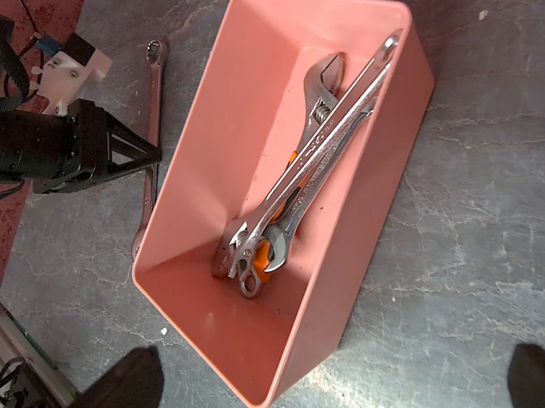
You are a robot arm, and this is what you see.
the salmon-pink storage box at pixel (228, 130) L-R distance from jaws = 9.0 centimetres to the left
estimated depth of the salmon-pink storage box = 32.6 centimetres
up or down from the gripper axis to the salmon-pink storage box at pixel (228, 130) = down
